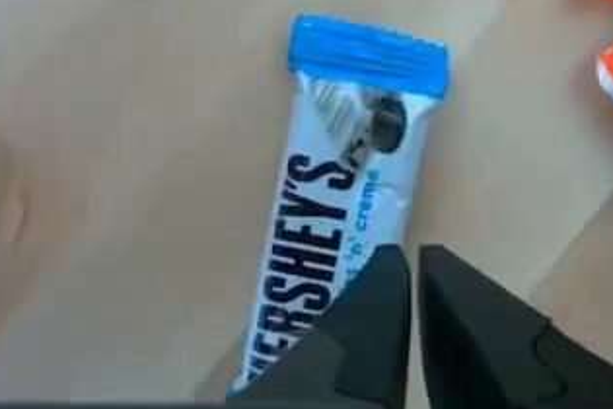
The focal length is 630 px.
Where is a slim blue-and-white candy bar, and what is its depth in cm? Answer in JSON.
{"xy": [370, 71], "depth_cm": 13.0}
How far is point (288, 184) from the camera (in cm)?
13.1
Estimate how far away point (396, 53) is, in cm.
13.1
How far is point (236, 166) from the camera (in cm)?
13.9
